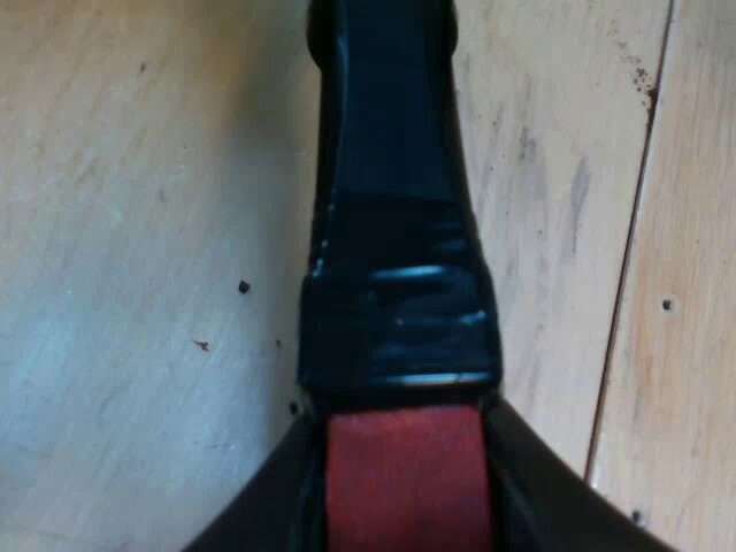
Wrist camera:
the table seen at x=138, y=230 depth (from camera) (mm) = 219
farther of the spot at x=160, y=469 and the spot at x=634, y=30 = spot at x=634, y=30
direct distance the table seen at x=138, y=230–the spot at x=559, y=368 (mm) = 140
viewer distance to the spot at x=498, y=255 (mm) = 234
the spot at x=559, y=368 camera depth (mm) = 224
